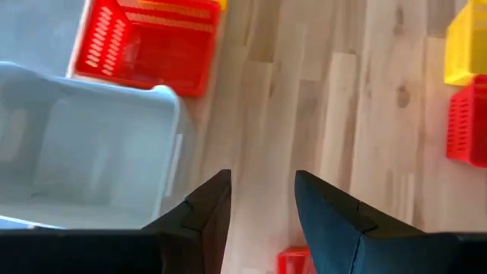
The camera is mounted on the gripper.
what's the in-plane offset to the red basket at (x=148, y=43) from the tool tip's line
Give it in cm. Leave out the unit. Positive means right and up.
[-15.2, 6.5]

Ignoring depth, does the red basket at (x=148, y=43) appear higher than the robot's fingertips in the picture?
yes

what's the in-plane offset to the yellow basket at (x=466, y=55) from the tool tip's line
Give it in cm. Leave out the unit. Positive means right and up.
[27.0, 4.9]

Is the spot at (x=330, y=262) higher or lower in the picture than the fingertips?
lower

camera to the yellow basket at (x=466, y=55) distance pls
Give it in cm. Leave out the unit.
31.1

